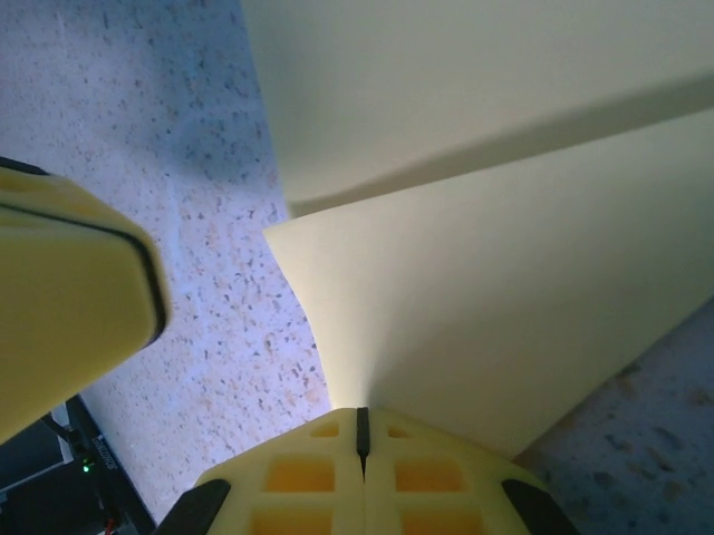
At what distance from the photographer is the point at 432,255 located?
0.244 ft

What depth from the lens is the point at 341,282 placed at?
9.3 cm

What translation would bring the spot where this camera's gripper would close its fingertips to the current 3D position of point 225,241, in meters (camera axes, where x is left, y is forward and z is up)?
(0.040, 0.036, 0.044)

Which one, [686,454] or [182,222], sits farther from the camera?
[182,222]

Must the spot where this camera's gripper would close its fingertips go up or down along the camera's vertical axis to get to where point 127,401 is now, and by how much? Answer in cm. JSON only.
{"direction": "down", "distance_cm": 4.6}

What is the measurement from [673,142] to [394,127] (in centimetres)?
4.1

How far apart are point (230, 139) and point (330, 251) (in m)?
0.046

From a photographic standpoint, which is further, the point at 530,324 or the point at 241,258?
the point at 241,258

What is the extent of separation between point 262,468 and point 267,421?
7.4cm

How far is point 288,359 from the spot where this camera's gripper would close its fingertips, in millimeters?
35

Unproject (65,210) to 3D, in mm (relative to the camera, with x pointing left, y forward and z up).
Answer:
(41, 61, 9)

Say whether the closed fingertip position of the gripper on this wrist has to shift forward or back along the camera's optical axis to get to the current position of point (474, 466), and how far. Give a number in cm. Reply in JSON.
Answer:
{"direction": "back", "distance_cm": 2.7}

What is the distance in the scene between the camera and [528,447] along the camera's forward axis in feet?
0.233

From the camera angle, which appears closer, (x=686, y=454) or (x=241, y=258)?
(x=686, y=454)

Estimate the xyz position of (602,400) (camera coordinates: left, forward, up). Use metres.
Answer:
(-0.034, 0.061, -0.018)

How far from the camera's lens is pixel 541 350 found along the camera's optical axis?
64 millimetres

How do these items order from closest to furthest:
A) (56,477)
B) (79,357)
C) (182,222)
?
(79,357), (182,222), (56,477)

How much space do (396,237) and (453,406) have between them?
32 mm

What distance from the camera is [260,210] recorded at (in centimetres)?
11.1

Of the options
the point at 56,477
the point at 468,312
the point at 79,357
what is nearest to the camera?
the point at 79,357

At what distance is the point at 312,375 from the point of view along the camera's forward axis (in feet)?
0.368

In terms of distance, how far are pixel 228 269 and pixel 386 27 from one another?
0.084m

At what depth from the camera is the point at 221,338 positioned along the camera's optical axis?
0.147m

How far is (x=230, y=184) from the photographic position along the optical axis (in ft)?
0.392

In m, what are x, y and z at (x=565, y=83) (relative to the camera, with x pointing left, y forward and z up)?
(-0.026, 0.055, 0.024)

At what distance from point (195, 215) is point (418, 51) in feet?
0.313

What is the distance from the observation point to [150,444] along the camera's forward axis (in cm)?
25.6
